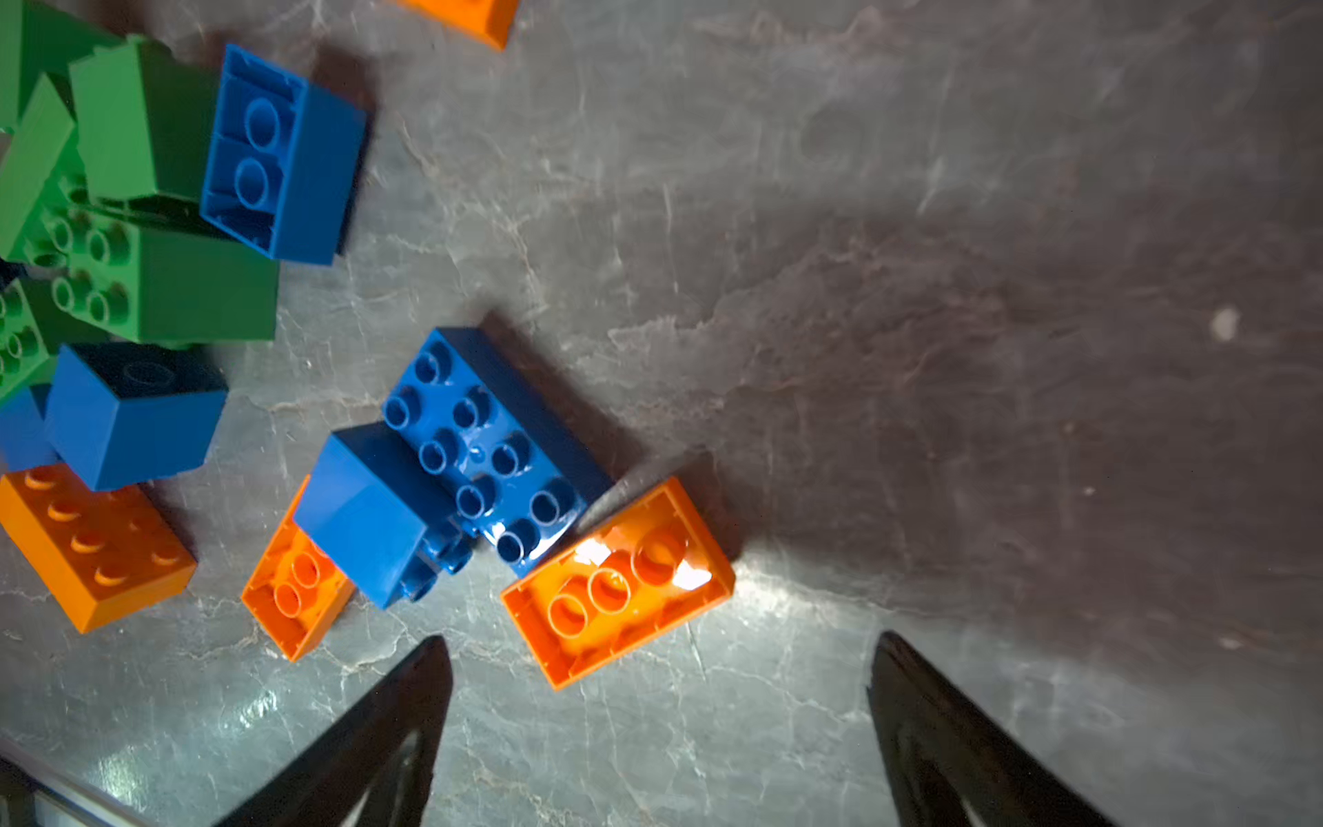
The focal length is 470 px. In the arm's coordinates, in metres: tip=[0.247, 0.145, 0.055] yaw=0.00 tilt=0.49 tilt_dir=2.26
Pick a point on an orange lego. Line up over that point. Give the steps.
Orange lego: pixel (645, 573)
Where the gripper would land: (687, 589)
Gap right in the picture ≈ -0.011 m
Gap up in the picture ≈ 0.004 m
Picture right, in the arm's axes = (cos(yaw), sin(yaw)) = (cos(0.00), sin(0.00)) = (1.000, 0.000)
Picture up, in the arm's axes = (-sin(yaw), cos(yaw)) = (0.000, 1.000)
Move = gap right · picture right + gap up · picture up = -0.011 · (1.000, 0.000) + 0.004 · (0.000, 1.000) = (-0.011, 0.004) m
Goal = tip + move = (0.247, 0.145) + (-0.011, 0.004) = (0.236, 0.149) m
Length of the move = √((-0.011)² + 0.004²) = 0.012 m
Lined up before moving (within 0.02 m)? 0.012 < 0.02, so yes
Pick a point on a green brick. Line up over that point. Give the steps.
Green brick: pixel (145, 101)
Where the gripper would land: (687, 589)
Gap right in the picture ≈ -0.153 m
Gap up in the picture ≈ 0.127 m
Picture right, in the arm's axes = (cos(yaw), sin(yaw)) = (cos(0.00), sin(0.00)) = (1.000, 0.000)
Picture up, in the arm's axes = (-sin(yaw), cos(yaw)) = (0.000, 1.000)
Move = gap right · picture right + gap up · picture up = -0.153 · (1.000, 0.000) + 0.127 · (0.000, 1.000) = (-0.153, 0.127) m
Goal = tip + move = (0.247, 0.145) + (-0.153, 0.127) = (0.094, 0.272) m
Length of the move = √((-0.153)² + 0.127²) = 0.199 m
Lined up before moving (within 0.02 m)? 0.199 ≥ 0.02, so no
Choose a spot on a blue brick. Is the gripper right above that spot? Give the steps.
Blue brick: pixel (286, 133)
Where the gripper would land: (687, 589)
Gap right in the picture ≈ -0.115 m
Gap up in the picture ≈ 0.119 m
Picture right, in the arm's axes = (cos(yaw), sin(yaw)) = (cos(0.00), sin(0.00)) = (1.000, 0.000)
Picture up, in the arm's axes = (-sin(yaw), cos(yaw)) = (0.000, 1.000)
Move = gap right · picture right + gap up · picture up = -0.115 · (1.000, 0.000) + 0.119 · (0.000, 1.000) = (-0.115, 0.119) m
Goal = tip + move = (0.247, 0.145) + (-0.115, 0.119) = (0.132, 0.264) m
Length of the move = √((-0.115)² + 0.119²) = 0.165 m
Lined up (within 0.02 m)? 0.165 ≥ 0.02, so no
